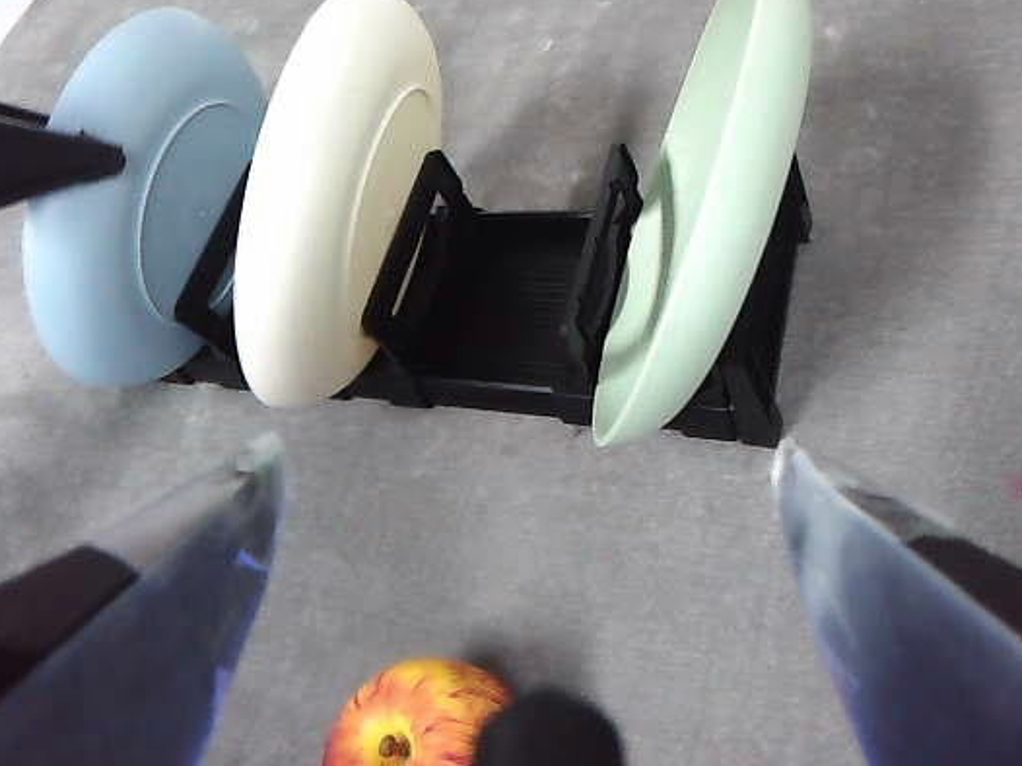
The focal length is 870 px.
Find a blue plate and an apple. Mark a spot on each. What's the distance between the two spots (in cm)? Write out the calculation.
Blue plate: pixel (131, 220), depth ≈ 40.2 cm
Apple: pixel (412, 720), depth ≈ 30.5 cm
Difference in the image plane ≈ 23.1 cm
Depth difference = 40.2 - 30.5 = 9.7 cm
Total distance = √(difference in the image plane² + depth difference²) = √(23.1² + 9.7²) = 25.1 cm
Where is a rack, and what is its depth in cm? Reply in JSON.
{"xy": [521, 302], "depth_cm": 46.5}
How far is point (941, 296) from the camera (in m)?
0.380
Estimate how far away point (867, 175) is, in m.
0.426
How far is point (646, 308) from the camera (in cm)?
41.3
